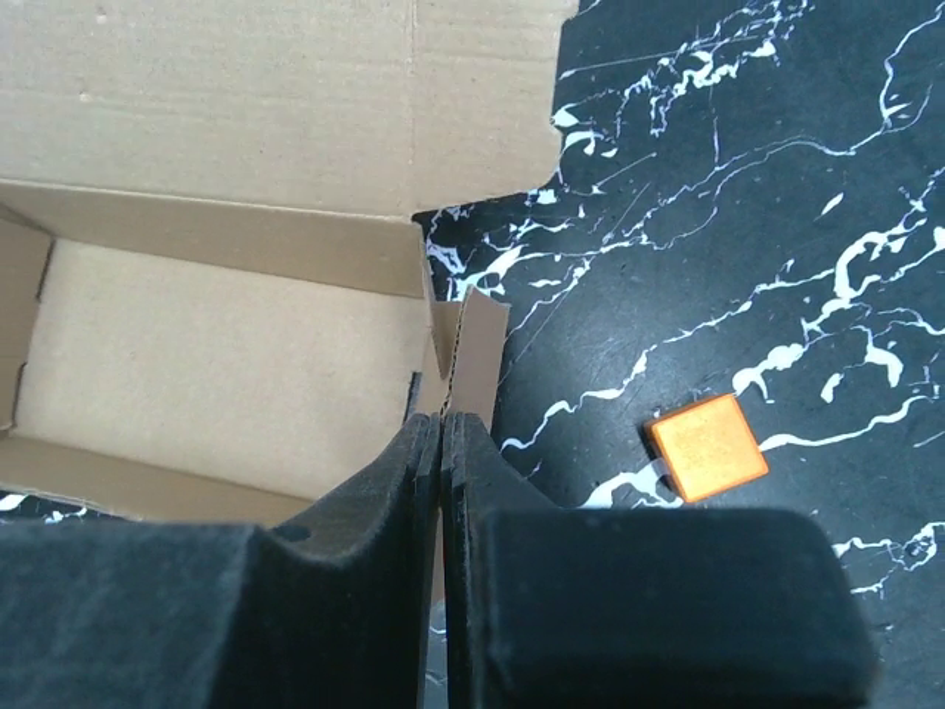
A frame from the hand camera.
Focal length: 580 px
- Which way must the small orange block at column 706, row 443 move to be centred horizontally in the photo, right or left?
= left
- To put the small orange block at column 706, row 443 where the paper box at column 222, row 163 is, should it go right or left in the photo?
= left
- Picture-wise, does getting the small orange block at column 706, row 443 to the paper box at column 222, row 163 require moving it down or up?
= up
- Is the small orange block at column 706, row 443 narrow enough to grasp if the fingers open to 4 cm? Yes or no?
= yes
